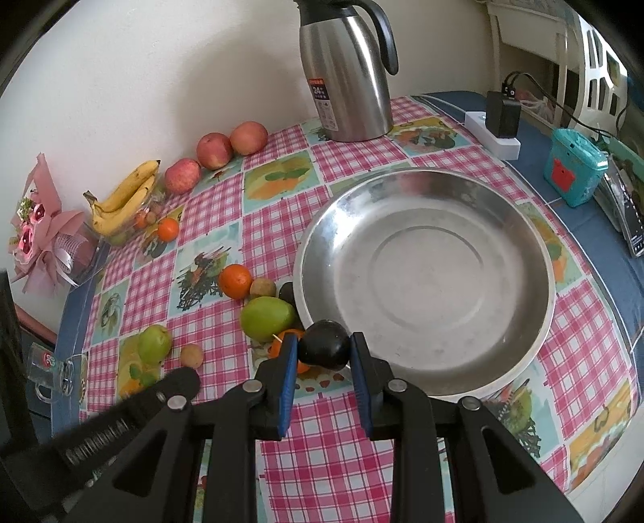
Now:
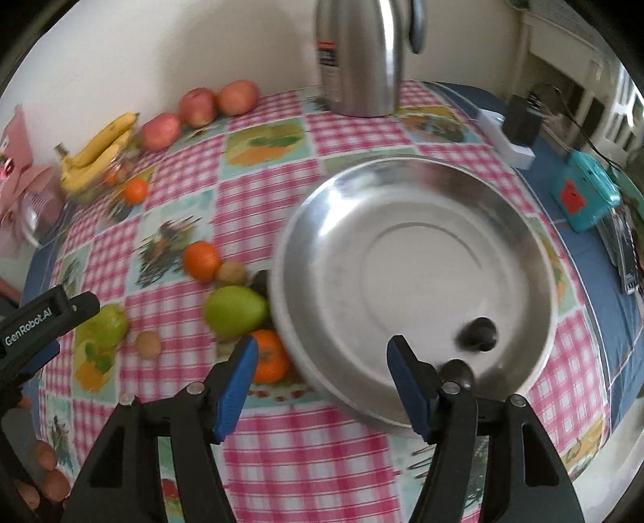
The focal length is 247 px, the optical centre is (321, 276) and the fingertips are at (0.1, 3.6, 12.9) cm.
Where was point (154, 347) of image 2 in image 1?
[197, 357]
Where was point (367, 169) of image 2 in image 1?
[365, 187]
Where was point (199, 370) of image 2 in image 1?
[238, 373]
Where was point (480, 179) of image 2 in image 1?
[469, 178]
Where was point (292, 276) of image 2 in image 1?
[310, 285]
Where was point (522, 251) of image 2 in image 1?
[516, 235]
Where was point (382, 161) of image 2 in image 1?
[379, 178]
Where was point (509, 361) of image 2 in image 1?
[513, 336]
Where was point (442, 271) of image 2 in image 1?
[442, 264]
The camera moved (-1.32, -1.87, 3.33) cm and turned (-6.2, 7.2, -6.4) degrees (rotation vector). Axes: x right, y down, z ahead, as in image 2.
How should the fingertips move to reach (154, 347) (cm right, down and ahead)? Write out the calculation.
In image 1: (197, 357)
Lens distortion: too large to triangulate
Depth ~ 16.9 cm
Right of the camera ~ -14.2 cm
Down from the camera ~ 6.0 cm
Offset = (right, down, depth) - fingertips = (-14.2, 6.0, 16.9) - (0.1, 3.6, 12.9) = (-14.3, 2.4, 4.0) cm
Between the fingers? no
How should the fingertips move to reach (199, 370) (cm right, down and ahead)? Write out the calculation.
In image 1: (238, 373)
Lens distortion: too large to triangulate
Depth ~ 17.2 cm
Right of the camera ~ -9.9 cm
Down from the camera ~ 7.6 cm
Offset = (right, down, depth) - fingertips = (-9.9, 7.6, 17.2) - (0.1, 3.6, 12.9) = (-10.0, 4.0, 4.3) cm
Between the fingers? no
